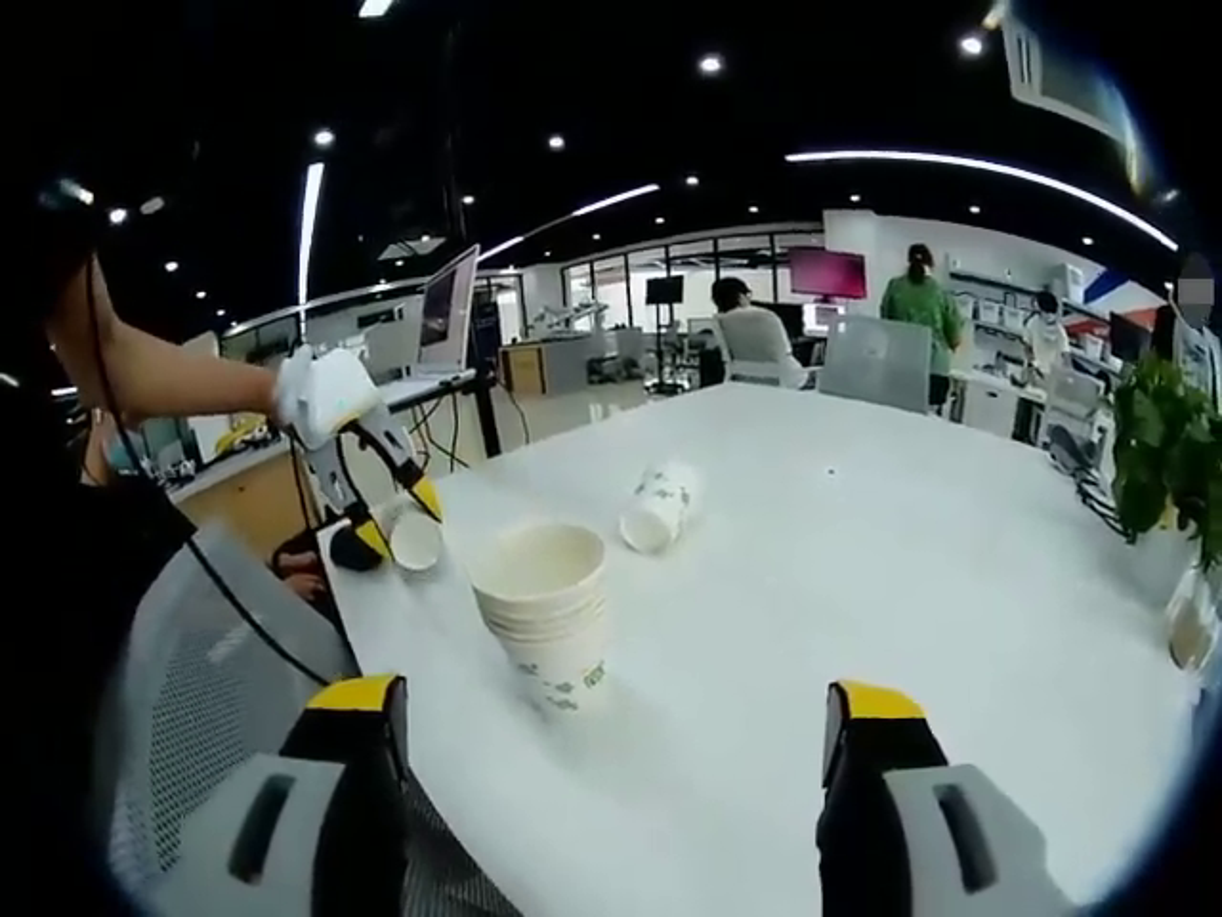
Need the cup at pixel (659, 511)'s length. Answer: 3.9 in.
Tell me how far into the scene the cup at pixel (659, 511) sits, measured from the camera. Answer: 14.6 in.
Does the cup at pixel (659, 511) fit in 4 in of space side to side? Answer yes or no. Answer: Yes.
